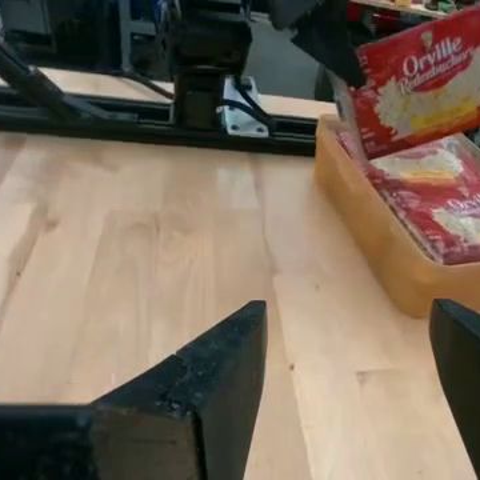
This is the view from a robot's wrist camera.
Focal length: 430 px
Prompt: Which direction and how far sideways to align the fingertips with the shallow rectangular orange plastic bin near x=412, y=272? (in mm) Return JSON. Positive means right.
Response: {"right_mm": 70}

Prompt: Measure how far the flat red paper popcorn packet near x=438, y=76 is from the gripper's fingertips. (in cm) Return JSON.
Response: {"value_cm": 31.7}

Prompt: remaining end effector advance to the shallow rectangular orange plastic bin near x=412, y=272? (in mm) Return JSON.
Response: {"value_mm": 205}

